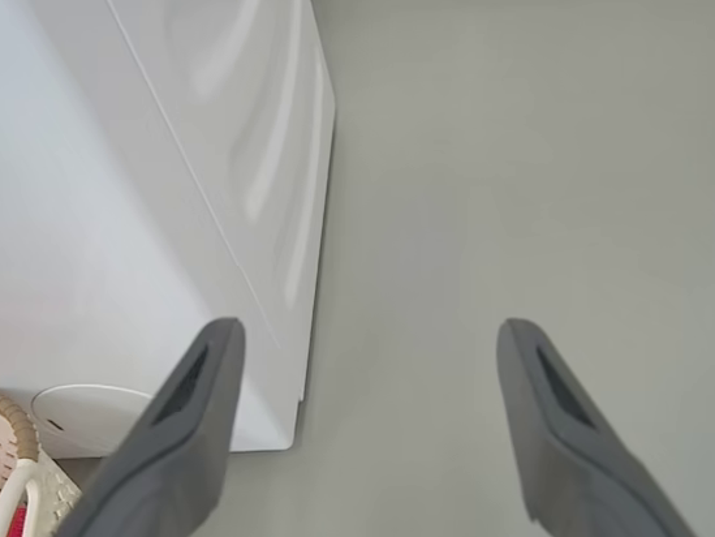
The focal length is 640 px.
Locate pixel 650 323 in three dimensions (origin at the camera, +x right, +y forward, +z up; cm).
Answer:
(22.0, 48.6, -4.2)

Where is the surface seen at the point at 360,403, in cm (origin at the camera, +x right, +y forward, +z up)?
(0.1, 49.1, -10.3)

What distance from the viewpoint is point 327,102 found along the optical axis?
0.678 metres

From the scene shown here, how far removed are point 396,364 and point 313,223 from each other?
5.97 inches

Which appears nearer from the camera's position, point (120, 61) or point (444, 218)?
point (120, 61)

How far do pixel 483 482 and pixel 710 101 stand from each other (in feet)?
1.481

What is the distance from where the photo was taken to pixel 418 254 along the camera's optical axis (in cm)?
57.6

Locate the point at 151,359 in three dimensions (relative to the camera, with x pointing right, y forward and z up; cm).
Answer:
(-11.5, 35.7, -5.1)

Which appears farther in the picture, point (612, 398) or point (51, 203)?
point (612, 398)

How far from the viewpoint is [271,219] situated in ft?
1.461

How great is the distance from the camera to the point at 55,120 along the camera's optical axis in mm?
230

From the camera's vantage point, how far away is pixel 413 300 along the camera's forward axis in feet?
1.781

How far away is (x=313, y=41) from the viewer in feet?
2.056

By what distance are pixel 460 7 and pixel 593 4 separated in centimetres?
16.7

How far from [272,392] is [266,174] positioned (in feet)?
0.486

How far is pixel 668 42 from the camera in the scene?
70.3 centimetres

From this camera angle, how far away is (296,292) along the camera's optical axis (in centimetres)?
49.4

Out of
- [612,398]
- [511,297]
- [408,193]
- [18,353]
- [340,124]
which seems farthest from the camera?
[340,124]

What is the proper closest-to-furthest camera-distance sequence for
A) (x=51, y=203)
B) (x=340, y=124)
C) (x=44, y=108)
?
(x=44, y=108), (x=51, y=203), (x=340, y=124)

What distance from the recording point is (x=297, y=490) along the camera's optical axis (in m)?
0.457

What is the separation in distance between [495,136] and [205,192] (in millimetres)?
406

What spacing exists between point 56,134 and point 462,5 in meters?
0.717

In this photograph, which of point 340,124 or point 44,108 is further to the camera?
point 340,124
